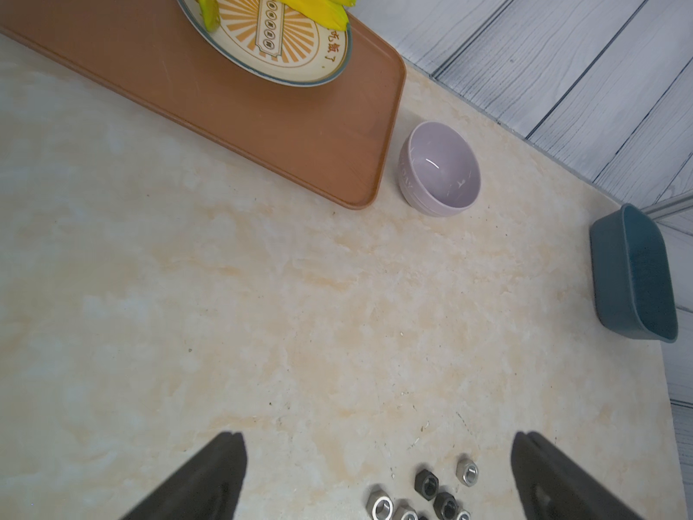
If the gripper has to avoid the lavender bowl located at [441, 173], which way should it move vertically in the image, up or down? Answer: Down
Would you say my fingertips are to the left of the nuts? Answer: Yep
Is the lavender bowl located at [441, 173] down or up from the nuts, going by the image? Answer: Up
